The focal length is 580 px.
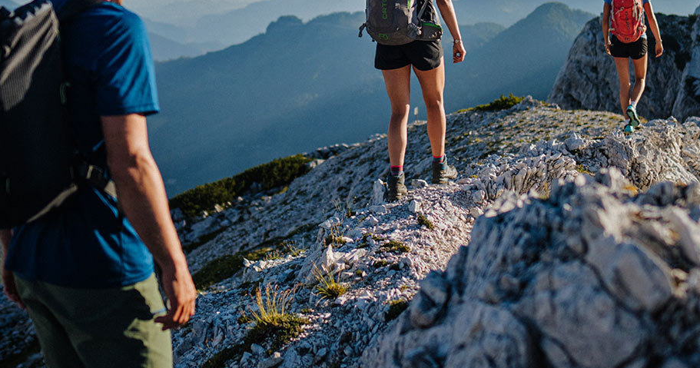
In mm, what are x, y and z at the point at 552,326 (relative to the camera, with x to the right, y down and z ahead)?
(1335, 925, 3871)

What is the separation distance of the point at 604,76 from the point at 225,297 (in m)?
52.1

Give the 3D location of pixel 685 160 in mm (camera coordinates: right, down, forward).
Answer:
(7699, -576, 13102)

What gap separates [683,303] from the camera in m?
3.60

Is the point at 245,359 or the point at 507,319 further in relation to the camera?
the point at 245,359

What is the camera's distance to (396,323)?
18.6ft

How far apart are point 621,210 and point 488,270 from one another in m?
1.11

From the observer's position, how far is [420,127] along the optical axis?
25.1m

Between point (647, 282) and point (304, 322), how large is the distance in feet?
16.9

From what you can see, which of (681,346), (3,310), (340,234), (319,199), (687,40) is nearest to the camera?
(681,346)

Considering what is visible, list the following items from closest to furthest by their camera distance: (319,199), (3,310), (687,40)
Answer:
(319,199), (3,310), (687,40)

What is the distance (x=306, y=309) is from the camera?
8.40 metres

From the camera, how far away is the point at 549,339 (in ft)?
12.7

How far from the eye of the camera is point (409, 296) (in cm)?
769

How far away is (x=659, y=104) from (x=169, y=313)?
63.2 metres

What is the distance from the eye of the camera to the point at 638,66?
1452 cm

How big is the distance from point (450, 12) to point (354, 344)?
210 inches

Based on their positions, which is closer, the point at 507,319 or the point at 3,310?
the point at 507,319

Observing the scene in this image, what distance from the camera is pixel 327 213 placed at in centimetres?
1883

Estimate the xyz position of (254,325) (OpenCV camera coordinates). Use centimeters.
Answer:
(-134, 196, 835)

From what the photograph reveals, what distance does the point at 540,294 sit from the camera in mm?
3956

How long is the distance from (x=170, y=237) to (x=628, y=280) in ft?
9.82
